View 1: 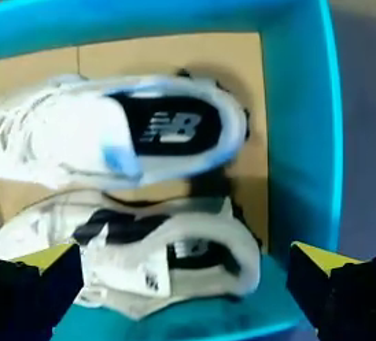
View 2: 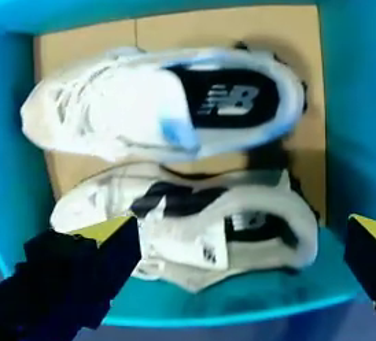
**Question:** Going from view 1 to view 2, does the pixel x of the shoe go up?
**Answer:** yes

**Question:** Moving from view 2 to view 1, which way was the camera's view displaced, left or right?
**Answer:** right

